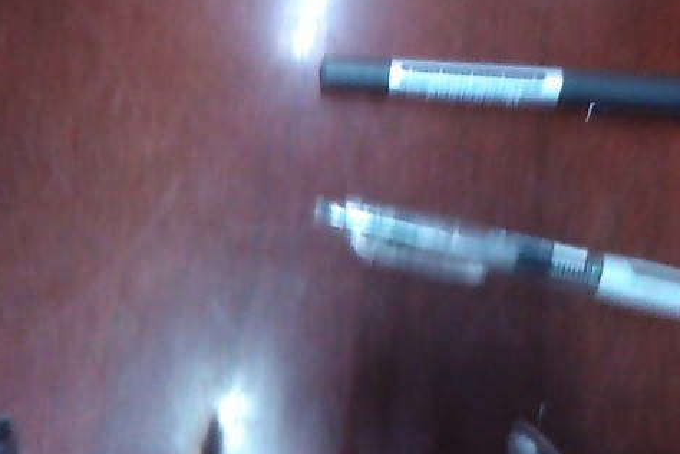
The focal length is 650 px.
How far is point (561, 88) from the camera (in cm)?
21.3
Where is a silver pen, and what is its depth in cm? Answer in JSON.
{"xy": [429, 244], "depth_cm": 20.2}
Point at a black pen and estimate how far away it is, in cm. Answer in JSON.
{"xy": [464, 82], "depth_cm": 21.6}
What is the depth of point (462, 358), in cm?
19.4
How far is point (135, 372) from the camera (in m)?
0.194
